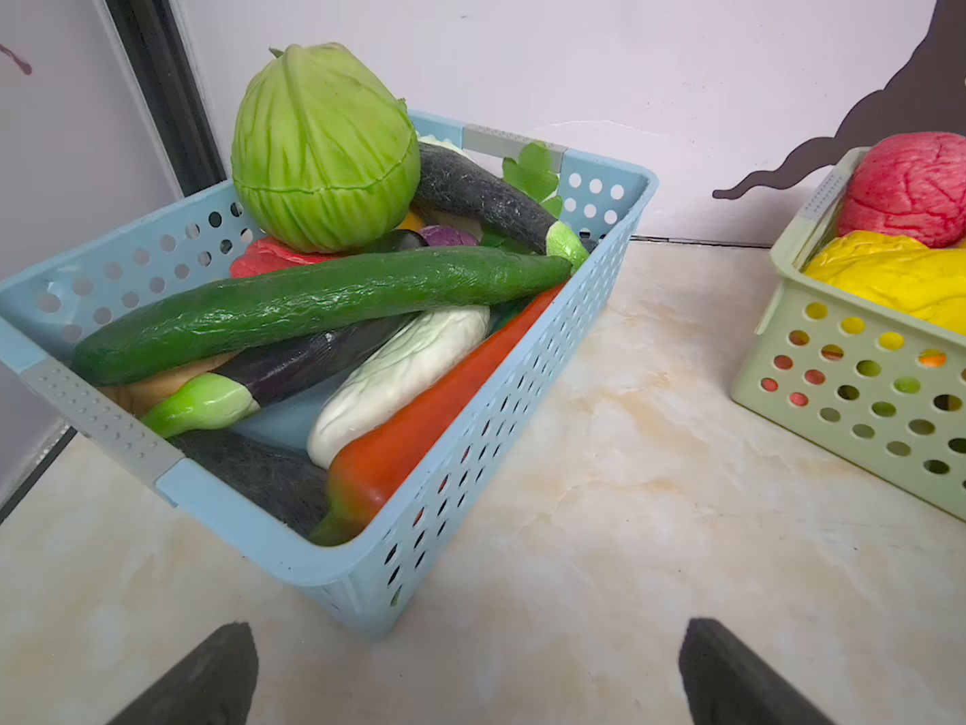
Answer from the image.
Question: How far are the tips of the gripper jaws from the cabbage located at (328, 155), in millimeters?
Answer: Around 211 millimeters.

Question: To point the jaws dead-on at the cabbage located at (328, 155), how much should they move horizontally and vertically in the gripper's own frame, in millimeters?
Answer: Left: 63 millimeters; up: 83 millimeters.

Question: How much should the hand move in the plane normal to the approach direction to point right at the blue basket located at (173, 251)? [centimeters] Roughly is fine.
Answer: Left: 16 centimeters; up: 4 centimeters.

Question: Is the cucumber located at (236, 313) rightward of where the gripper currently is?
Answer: Nope.

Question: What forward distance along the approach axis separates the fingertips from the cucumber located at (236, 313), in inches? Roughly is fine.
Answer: Around 5 inches.

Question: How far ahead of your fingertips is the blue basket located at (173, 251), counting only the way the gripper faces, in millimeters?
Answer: Around 206 millimeters.

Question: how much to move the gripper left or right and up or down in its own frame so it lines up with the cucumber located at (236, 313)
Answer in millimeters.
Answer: Left: 93 millimeters; up: 29 millimeters.

